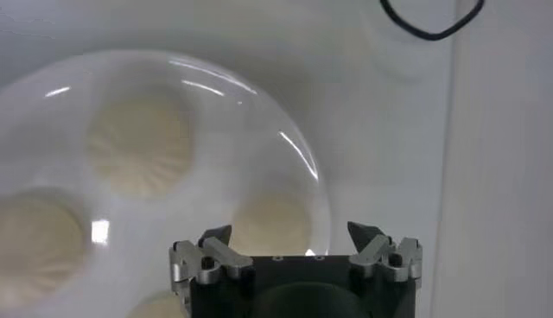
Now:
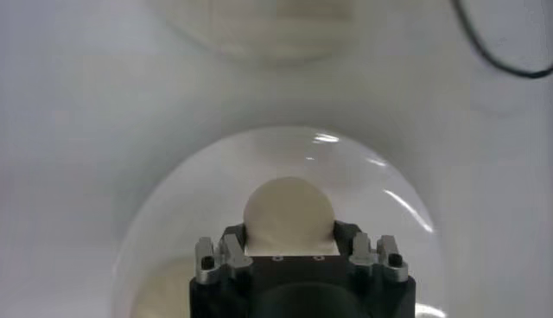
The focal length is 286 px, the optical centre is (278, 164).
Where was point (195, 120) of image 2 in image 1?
[56, 29]
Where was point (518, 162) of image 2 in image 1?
[414, 127]
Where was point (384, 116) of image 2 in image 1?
[286, 60]
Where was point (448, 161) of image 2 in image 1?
[348, 117]
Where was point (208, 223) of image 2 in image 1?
[65, 153]
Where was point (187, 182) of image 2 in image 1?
[34, 100]
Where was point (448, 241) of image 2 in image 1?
[339, 198]
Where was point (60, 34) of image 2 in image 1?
out of view
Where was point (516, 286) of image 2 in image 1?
[398, 246]
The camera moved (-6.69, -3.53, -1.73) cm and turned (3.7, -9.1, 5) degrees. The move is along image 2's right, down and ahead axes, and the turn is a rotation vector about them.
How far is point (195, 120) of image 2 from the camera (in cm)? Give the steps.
Match in image 1: (56, 29)
Lens distortion: small
Without the rotation = (56, 29) rotated by (-3.7, 9.1, -5) degrees = (117, 78)
Parallax in x = 117 - 195 = -78 px
Pixels from centre = 117 - 278 = -161 px
Depth = (focal length * move right - pixels from centre * move ahead) / parallax = (286 * (-6.69) - (-161) * (-1.73)) / (-78) = (-1913.34 - 278.53) / (-78) = -2191.87 / (-78) = 28.1 cm
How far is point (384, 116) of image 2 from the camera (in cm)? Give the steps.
Match in image 1: (286, 60)
Lens distortion: small
Without the rotation = (286, 60) rotated by (-3.7, 9.1, -5) degrees = (323, 77)
Parallax in x = 323 - 384 = -61 px
Pixels from centre = 323 - 278 = 45 px
Depth = (focal length * move right - pixels from centre * move ahead) / parallax = (286 * (-6.69) - 45 * (-1.73)) / (-61) = (-1913.34 - (-77.85)) / (-61) = -1835.49 / (-61) = 30.1 cm
